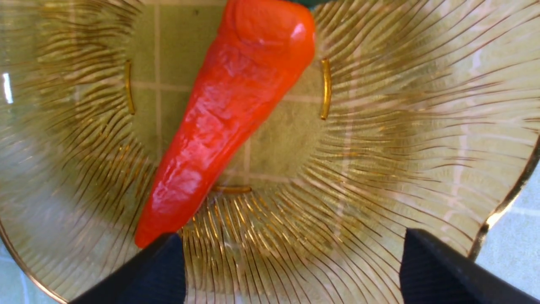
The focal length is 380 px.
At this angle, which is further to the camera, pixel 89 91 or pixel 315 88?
pixel 89 91

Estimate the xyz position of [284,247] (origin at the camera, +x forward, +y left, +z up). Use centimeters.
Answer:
(18.9, -0.3, -4.4)

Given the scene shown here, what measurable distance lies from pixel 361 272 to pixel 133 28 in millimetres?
159

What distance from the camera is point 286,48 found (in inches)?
5.37

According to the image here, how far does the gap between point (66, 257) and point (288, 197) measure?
0.115 meters

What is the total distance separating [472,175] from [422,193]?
0.024 metres

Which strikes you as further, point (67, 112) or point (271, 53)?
point (67, 112)

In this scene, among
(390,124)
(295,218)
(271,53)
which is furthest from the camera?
(295,218)

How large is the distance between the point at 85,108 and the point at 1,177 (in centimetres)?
5.1

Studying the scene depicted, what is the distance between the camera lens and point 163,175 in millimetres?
166

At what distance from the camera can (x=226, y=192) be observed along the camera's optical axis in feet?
0.627

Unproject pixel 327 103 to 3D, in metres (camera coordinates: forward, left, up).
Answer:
(0.170, -0.022, 0.025)

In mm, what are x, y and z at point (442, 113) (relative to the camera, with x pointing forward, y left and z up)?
(154, -66, 18)

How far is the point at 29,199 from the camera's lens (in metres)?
0.191

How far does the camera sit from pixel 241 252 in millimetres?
195

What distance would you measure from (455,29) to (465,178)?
0.187ft

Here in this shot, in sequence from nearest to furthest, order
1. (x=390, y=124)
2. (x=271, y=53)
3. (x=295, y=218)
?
(x=271, y=53), (x=390, y=124), (x=295, y=218)

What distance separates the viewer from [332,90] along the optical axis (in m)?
0.169

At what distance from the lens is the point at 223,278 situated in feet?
0.646

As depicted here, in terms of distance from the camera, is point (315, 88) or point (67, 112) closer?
point (315, 88)

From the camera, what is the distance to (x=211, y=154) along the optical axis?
0.159 meters

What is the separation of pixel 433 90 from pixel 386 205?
5.3 cm

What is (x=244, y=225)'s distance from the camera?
7.56 inches
